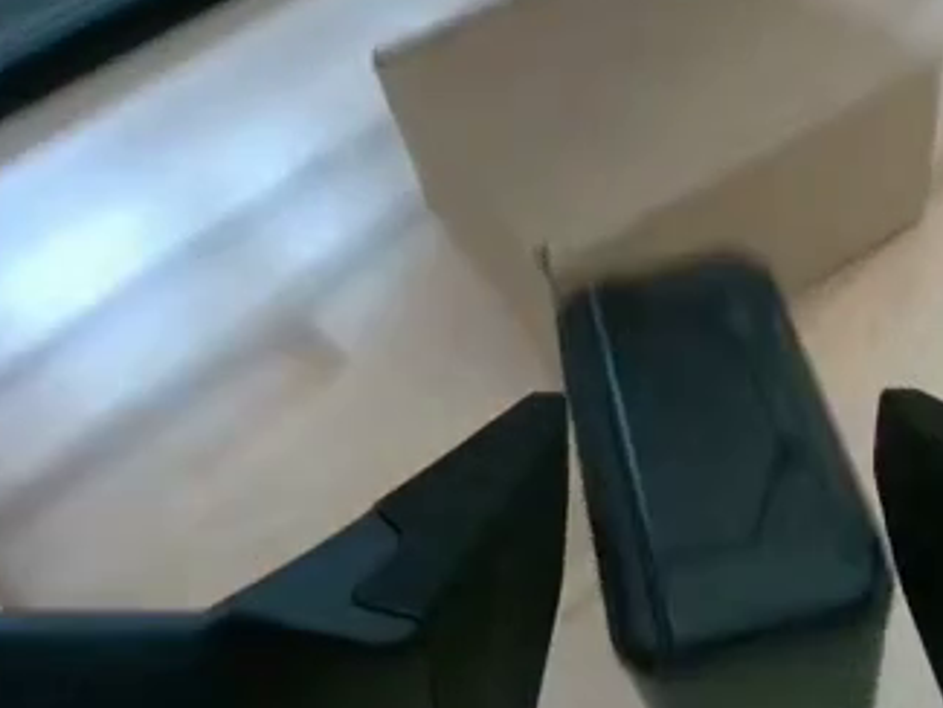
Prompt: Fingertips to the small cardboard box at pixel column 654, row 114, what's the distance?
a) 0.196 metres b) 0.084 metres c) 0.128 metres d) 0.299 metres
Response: c)

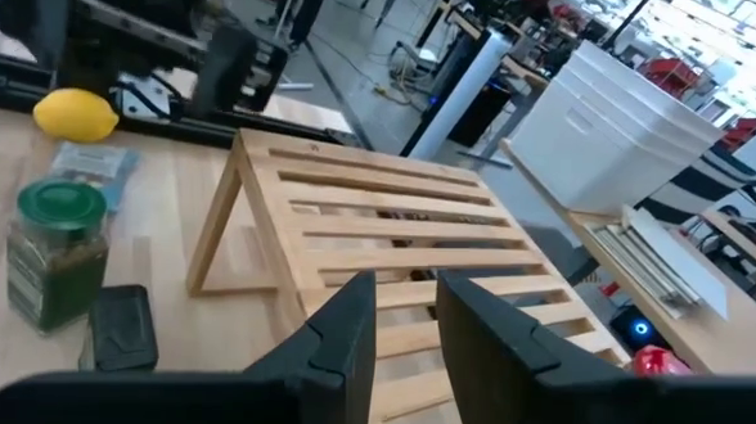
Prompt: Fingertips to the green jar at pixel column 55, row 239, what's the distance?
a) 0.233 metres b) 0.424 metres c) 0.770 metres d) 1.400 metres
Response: a)

